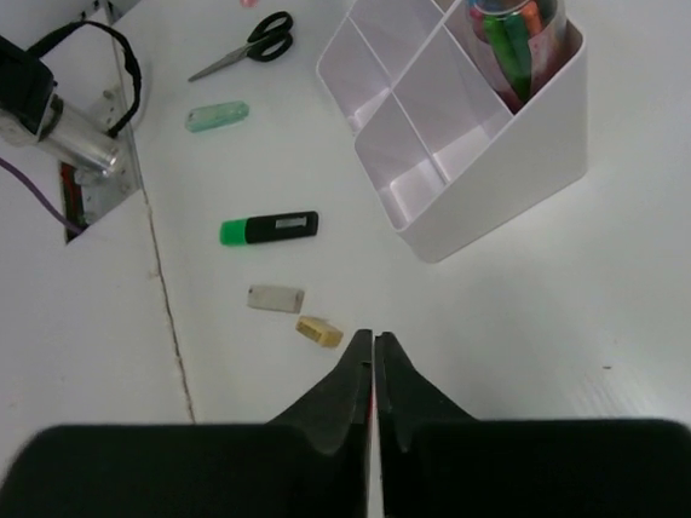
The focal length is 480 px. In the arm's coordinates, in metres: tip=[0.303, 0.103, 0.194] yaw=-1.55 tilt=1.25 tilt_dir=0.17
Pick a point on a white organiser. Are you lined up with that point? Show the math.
White organiser: at (497, 153)
Going straight down, the gripper lands at: (501, 403)
Gap right in the picture ≈ 0.030 m
Gap up in the picture ≈ 0.135 m
Picture right, in the arm's axes = (cos(yaw), sin(yaw)) = (cos(-1.55), sin(-1.55)) = (0.021, -1.000)
Picture up, in the arm's axes = (-sin(yaw), cos(yaw)) = (1.000, 0.021)
Move = gap right × picture right + gap up × picture up = 0.030 × (0.021, -1.000) + 0.135 × (1.000, 0.021) = (0.136, -0.027) m
Goal = tip + move = (0.303, 0.103) + (0.136, -0.027) = (0.439, 0.076) m
Distance to move = √(0.136² + (-0.027)²) = 0.139 m
Lined up (within 0.02 m)? 0.139 ≥ 0.02, so no
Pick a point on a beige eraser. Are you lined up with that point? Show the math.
Beige eraser: at (315, 328)
Going straight down, the gripper lands at: (501, 403)
Gap right in the picture ≈ -0.138 m
Gap up in the picture ≈ 0.064 m
Picture right, in the arm's axes = (cos(yaw), sin(yaw)) = (cos(-1.55), sin(-1.55)) = (0.021, -1.000)
Picture up, in the arm's axes = (-sin(yaw), cos(yaw)) = (1.000, 0.021)
Move = gap right × picture right + gap up × picture up = -0.138 × (0.021, -1.000) + 0.064 × (1.000, 0.021) = (0.061, 0.139) m
Goal = tip + move = (0.303, 0.103) + (0.061, 0.139) = (0.364, 0.242) m
Distance to move = √(0.061² + 0.139²) = 0.152 m
Lined up (within 0.02 m)? 0.152 ≥ 0.02, so no
